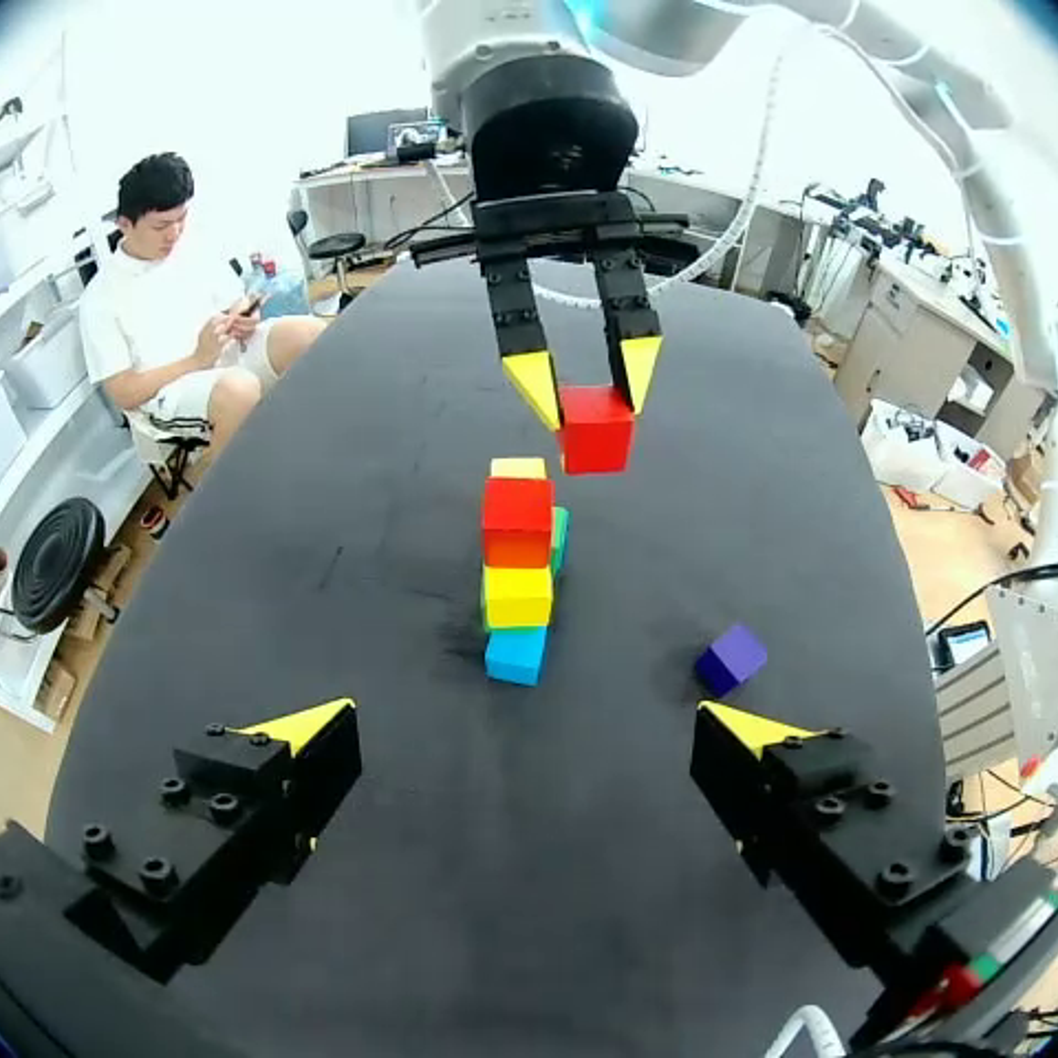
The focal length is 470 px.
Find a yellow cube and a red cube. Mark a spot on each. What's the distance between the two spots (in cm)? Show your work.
Yellow cube: at (514, 594), depth ≈ 21.4 cm
Red cube: at (598, 419), depth ≈ 19.9 cm
Gap in the image plane ≈ 8.6 cm
Depth gap = 21.4 - 19.9 = 1.5 cm
Total distance = √(gap in the image plane² + depth gap²) = √(8.6² + 1.5²) = 8.7 cm
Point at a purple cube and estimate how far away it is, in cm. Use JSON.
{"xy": [730, 662], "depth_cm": 25.4}
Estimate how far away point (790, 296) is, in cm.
201.4
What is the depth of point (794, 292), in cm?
224.0
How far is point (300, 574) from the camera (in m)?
0.315
